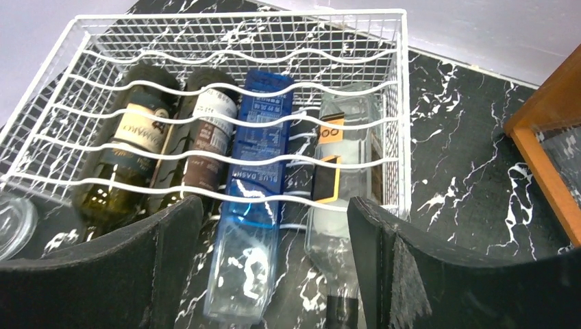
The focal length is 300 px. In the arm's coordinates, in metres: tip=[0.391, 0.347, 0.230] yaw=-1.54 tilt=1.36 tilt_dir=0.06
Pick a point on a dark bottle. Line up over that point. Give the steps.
Dark bottle: pixel (107, 205)
Spot straight below the gripper: (310, 270)
Error right in the image ≈ -0.216 m
Error up in the image ≈ 0.065 m
Image right, in the arm's axes = (cos(yaw), sin(yaw)) = (cos(-1.54), sin(-1.54)) = (0.031, -1.000)
Image up, in the arm's axes = (-sin(yaw), cos(yaw)) = (1.000, 0.031)
Move = error right · image right + error up · image up = -0.216 · (0.031, -1.000) + 0.065 · (1.000, 0.031) = (0.058, 0.218) m
Target = tip + move = (0.391, 0.347) + (0.058, 0.218) = (0.449, 0.565) m
Length of the move = √(0.058² + 0.218²) = 0.226 m
Lined up to begin with (within 0.02 m)? 0.226 ≥ 0.02, so no
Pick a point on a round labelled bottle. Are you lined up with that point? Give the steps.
Round labelled bottle: pixel (204, 135)
Spot straight below the gripper: (310, 270)
Error right in the image ≈ -0.109 m
Error up in the image ≈ 0.138 m
Image right, in the arm's axes = (cos(yaw), sin(yaw)) = (cos(-1.54), sin(-1.54)) = (0.031, -1.000)
Image up, in the arm's axes = (-sin(yaw), cos(yaw)) = (1.000, 0.031)
Move = error right · image right + error up · image up = -0.109 · (0.031, -1.000) + 0.138 · (1.000, 0.031) = (0.135, 0.113) m
Target = tip + move = (0.391, 0.347) + (0.135, 0.113) = (0.526, 0.460) m
Length of the move = √(0.135² + 0.113²) = 0.176 m
Lined up (within 0.02 m)? 0.176 ≥ 0.02, so no
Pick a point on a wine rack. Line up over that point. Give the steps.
Wine rack: pixel (336, 48)
Spot straight below the gripper: (310, 270)
Error right in the image ≈ 0.056 m
Error up in the image ≈ 0.334 m
Image right, in the arm's axes = (cos(yaw), sin(yaw)) = (cos(-1.54), sin(-1.54)) = (0.031, -1.000)
Image up, in the arm's axes = (-sin(yaw), cos(yaw)) = (1.000, 0.031)
Move = error right · image right + error up · image up = 0.056 · (0.031, -1.000) + 0.334 · (1.000, 0.031) = (0.336, -0.046) m
Target = tip + move = (0.391, 0.347) + (0.336, -0.046) = (0.727, 0.301) m
Length of the move = √(0.336² + (-0.046)²) = 0.339 m
Lined up to begin with (within 0.02 m)? 0.339 ≥ 0.02, so no
